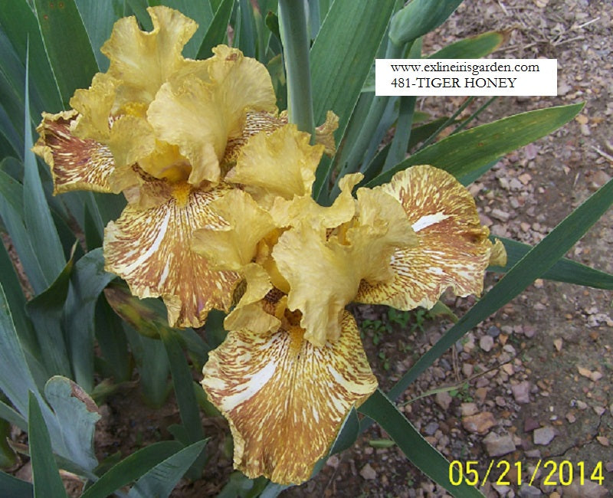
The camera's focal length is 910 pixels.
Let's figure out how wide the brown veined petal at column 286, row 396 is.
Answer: It's about 71 millimetres across.
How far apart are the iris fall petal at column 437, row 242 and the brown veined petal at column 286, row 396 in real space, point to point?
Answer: Best guess: 111 millimetres.
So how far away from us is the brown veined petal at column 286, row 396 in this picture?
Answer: I'd say 410 millimetres.
